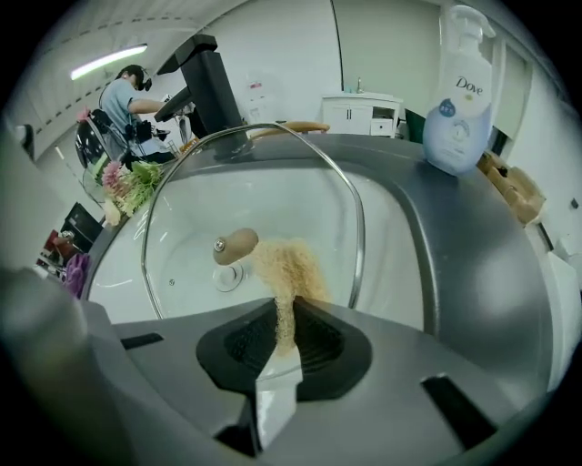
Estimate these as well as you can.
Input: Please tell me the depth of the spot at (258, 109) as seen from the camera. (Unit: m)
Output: Looks like 1.742 m.
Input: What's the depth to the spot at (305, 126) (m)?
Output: It's roughly 0.565 m from the lens.
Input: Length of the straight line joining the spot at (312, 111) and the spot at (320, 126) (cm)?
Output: The distance is about 200.2 cm.
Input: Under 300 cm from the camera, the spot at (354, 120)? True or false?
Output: true
